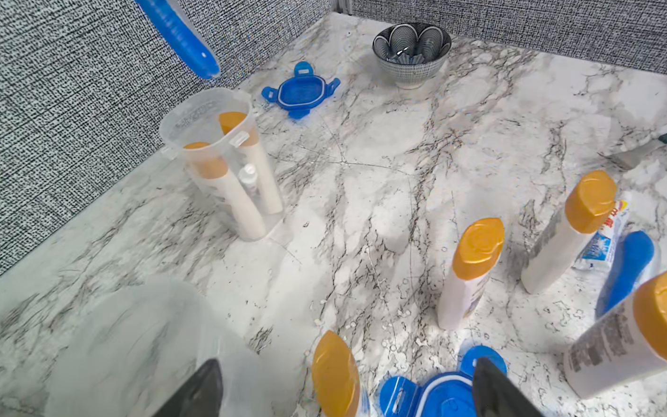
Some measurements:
> What's the z-distance of the dark patterned bowl located at (410,52) from the camera?
A) 49 centimeters B) 439 centimeters C) 102 centimeters D) 211 centimeters
A
> What's the z-distance of the point at (458,350) from the camera?
A) 58 centimeters B) 12 centimeters C) 27 centimeters D) 6 centimeters
C
> What's the z-distance of the point at (631,60) from the camera?
A) 50 centimeters B) 23 centimeters
A
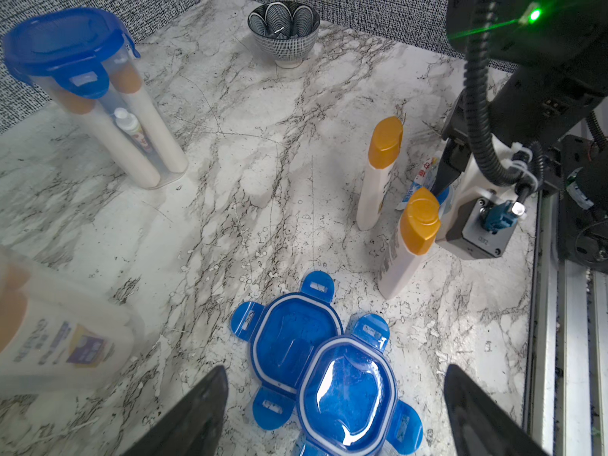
> What's the z-distance of the open tub located at (75,340) from the camera?
A) 41 centimeters B) 9 centimeters C) 19 centimeters
C
> What's the z-distance of the point at (279,432) from the camera?
A) 43 centimeters B) 21 centimeters
B
> What's the z-distance of the point at (49,67) from the camera?
A) 37 centimeters B) 12 centimeters C) 21 centimeters D) 7 centimeters
C
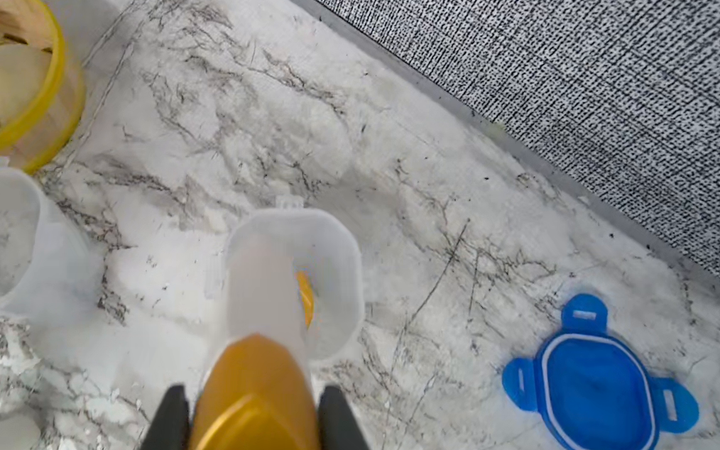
> What's the z-distance of the point at (35,409) from the camera?
A) 149 centimeters B) 70 centimeters C) 33 centimeters
C
> What's the z-distance of the point at (427,420) from the camera?
A) 39 centimeters B) 70 centimeters
A
> What's the z-distance of the point at (275,198) from the camera?
A) 23 centimeters B) 13 centimeters C) 41 centimeters
C
